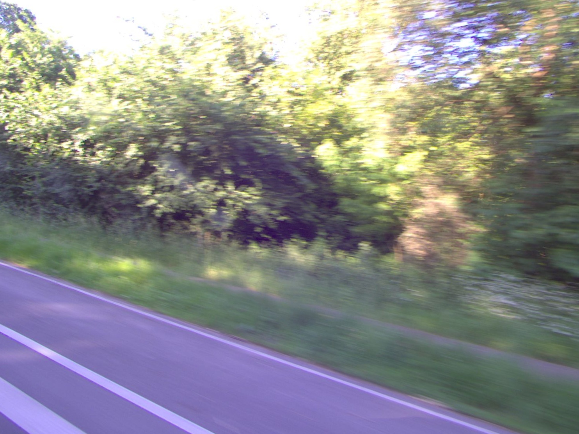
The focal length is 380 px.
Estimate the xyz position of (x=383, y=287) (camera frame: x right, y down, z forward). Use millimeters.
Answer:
(2211, 1619, 9233)

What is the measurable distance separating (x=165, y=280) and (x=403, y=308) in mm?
5044

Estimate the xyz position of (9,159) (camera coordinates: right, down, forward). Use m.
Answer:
(-13.21, -2.61, 17.36)

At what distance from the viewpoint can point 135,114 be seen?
10.9 meters

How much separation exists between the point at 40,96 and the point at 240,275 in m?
11.7

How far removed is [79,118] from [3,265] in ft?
25.8

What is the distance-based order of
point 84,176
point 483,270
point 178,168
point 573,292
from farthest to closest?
point 84,176 > point 178,168 > point 573,292 > point 483,270

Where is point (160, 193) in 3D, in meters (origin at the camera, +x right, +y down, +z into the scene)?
(-4.66, -0.83, 13.57)

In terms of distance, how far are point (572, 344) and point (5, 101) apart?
1826 cm

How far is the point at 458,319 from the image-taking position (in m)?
8.10

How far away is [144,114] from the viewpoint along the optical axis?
1003 centimetres

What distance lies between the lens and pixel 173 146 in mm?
11733

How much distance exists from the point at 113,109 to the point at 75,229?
4758mm

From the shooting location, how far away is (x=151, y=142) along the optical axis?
11.0 metres

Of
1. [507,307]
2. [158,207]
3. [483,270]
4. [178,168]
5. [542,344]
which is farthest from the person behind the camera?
[158,207]

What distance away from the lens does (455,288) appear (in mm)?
9856

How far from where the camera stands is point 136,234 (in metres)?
14.9

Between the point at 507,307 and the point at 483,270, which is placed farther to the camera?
the point at 483,270

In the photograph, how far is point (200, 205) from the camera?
1090 cm

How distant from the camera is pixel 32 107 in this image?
1499 centimetres

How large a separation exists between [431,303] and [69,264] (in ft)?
25.6

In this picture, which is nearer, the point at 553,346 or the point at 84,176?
the point at 553,346

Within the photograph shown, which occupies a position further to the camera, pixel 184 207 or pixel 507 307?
pixel 184 207
